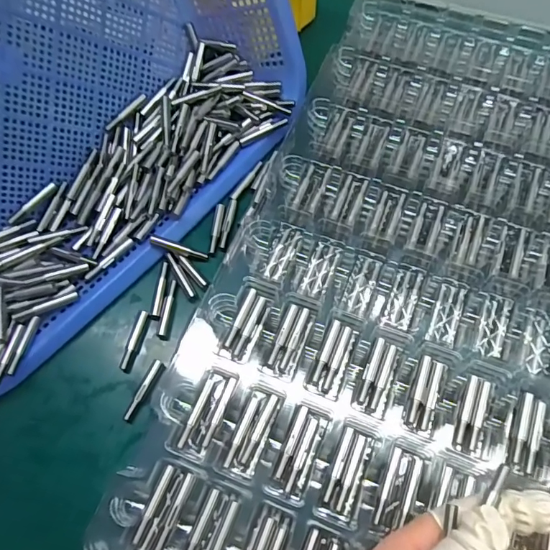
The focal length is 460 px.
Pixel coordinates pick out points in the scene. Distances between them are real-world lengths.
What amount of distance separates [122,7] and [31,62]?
0.268ft

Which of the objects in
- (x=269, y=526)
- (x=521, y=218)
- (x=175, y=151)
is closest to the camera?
(x=269, y=526)

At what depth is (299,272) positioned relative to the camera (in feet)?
1.051

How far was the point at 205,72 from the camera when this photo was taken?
0.396 meters

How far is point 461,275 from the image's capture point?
12.52 inches

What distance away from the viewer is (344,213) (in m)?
0.349

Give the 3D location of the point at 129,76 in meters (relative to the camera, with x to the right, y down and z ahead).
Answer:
(-0.115, -0.157, 0.375)

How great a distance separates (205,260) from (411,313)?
157 mm

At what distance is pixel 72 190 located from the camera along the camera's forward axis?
1.189 ft

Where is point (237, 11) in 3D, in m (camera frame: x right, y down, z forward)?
(-0.031, -0.219, 0.396)

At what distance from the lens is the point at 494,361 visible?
0.942 ft

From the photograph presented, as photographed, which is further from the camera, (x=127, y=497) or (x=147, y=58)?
(x=147, y=58)

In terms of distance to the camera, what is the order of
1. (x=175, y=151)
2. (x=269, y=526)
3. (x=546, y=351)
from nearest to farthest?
(x=269, y=526) < (x=546, y=351) < (x=175, y=151)

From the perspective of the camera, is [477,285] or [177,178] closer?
[477,285]

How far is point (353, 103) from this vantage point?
387 mm

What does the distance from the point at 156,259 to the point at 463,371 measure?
229 millimetres

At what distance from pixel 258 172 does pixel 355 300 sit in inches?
5.43

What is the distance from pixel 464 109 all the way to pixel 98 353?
13.49 inches

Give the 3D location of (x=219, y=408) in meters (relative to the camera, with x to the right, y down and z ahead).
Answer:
(-0.033, 0.081, 0.273)

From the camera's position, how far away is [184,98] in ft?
1.253

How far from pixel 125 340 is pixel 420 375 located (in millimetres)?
202

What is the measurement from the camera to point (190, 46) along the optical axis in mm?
396

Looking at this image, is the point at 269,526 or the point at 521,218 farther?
the point at 521,218
